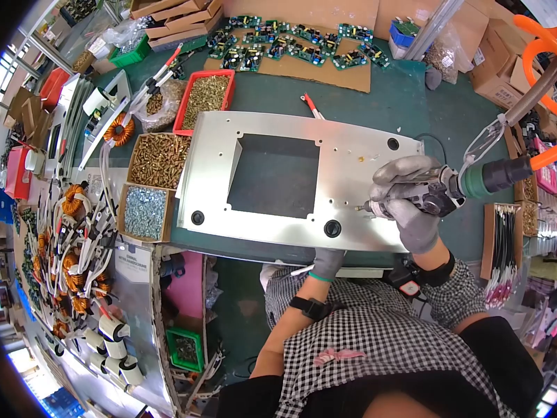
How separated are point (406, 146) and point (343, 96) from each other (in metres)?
0.27

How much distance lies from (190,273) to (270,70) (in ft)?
2.90

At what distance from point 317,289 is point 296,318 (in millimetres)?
67

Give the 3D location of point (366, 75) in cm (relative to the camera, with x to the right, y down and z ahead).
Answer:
(25.9, -40.3, 51.6)

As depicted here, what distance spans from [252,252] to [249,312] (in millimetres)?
1039

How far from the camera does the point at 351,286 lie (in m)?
0.46

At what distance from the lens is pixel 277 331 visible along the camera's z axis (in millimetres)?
347

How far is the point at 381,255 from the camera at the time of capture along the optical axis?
0.50 meters

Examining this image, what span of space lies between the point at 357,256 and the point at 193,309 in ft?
2.70

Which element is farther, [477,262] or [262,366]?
[477,262]

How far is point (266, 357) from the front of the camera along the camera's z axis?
0.30m

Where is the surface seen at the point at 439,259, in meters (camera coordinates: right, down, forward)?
(0.217, 0.073, 0.227)

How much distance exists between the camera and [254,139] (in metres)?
0.51

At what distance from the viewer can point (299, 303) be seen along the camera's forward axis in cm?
35.9

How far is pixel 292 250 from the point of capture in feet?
1.64

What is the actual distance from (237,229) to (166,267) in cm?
57.5

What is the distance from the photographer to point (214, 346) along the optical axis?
3.611 feet

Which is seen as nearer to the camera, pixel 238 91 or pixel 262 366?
pixel 262 366

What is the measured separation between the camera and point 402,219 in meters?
0.18

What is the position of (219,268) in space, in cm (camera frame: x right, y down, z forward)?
(-34.7, 34.8, 119.1)
